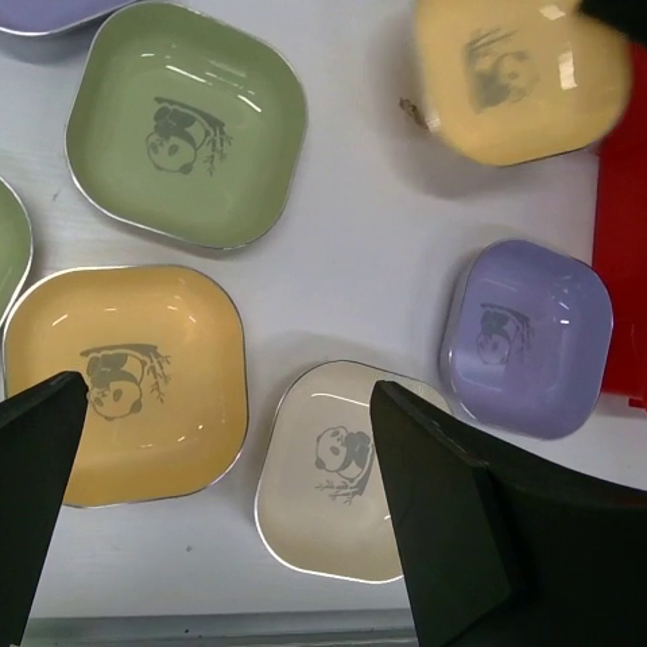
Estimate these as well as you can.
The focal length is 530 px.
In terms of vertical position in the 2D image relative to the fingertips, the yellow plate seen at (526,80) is further up.
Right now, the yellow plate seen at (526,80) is 13 in from the gripper tips.
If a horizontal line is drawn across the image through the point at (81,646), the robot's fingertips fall above it.
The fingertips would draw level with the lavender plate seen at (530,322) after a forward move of 8 in.
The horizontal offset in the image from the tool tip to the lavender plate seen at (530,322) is 9 in right.
